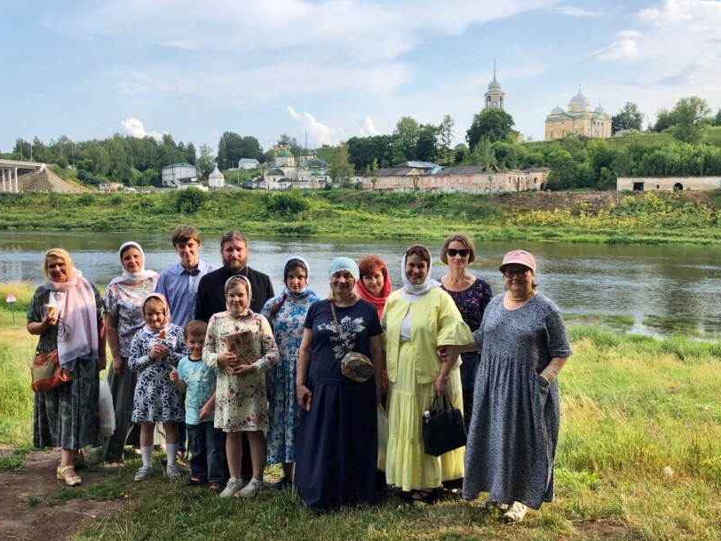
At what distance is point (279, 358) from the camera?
3.90 meters

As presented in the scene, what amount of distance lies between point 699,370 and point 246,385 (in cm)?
855

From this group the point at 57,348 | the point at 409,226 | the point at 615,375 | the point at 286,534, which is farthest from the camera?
the point at 409,226

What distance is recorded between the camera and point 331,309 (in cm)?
371

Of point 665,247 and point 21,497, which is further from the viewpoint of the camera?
point 665,247

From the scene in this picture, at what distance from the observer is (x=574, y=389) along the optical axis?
8010mm

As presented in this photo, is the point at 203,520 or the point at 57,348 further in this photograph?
the point at 57,348

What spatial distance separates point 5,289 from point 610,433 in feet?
55.9

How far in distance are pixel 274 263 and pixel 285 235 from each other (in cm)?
1757

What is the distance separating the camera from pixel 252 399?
3879 mm

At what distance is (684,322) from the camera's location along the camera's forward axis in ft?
55.5

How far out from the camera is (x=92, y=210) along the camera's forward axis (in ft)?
198

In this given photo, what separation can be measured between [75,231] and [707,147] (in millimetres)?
58040

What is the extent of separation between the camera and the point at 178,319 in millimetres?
4573

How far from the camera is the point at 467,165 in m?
70.6

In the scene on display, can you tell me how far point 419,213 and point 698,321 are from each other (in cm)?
4046

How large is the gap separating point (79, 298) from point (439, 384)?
258cm

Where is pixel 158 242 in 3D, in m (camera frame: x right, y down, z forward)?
(-13.44, -1.88, 40.07)

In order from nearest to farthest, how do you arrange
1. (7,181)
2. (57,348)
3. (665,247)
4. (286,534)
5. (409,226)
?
(286,534), (57,348), (665,247), (409,226), (7,181)

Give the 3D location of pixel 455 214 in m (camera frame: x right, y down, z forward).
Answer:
(8.53, -4.99, 54.76)

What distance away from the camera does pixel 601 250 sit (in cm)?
3625

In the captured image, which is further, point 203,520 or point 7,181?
point 7,181

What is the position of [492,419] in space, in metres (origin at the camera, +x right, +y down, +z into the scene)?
(0.77, 0.88, 3.57)
